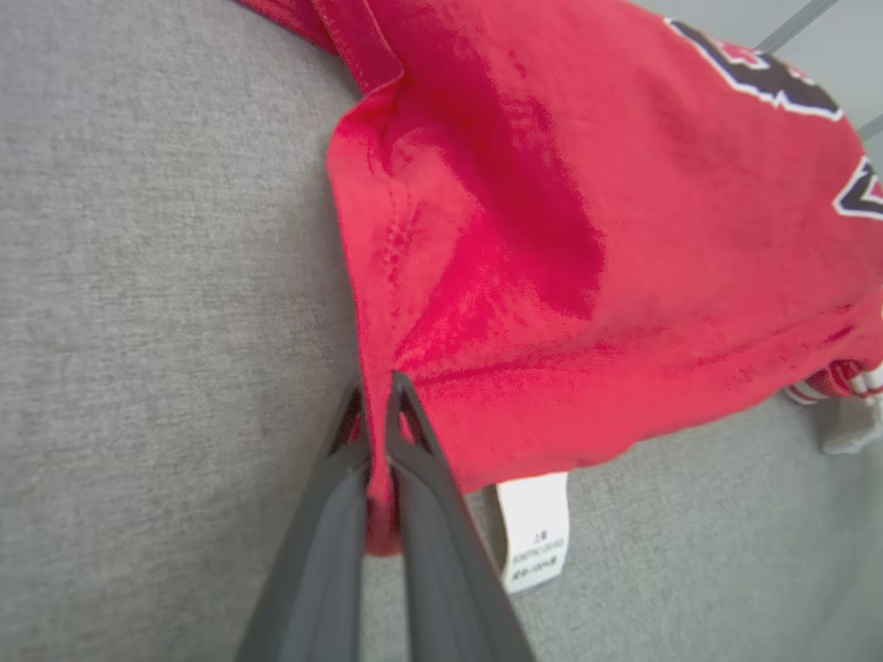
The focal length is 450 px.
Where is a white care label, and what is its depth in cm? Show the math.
Location: (533, 497)
Edge pixels: (531, 477), (537, 584)
Span in pixels = sqrt((537 - 531)^2 + (584 - 477)^2) = 107 px
Actual span ≈ 2.8 cm
Depth = focal length * actual span / span in pixels = 450 * 2.8 / 107 = 11.8 cm
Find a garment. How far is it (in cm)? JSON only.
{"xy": [614, 208], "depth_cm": 13.0}
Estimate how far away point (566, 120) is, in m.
0.12
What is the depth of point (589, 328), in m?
0.13
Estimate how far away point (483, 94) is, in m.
0.13
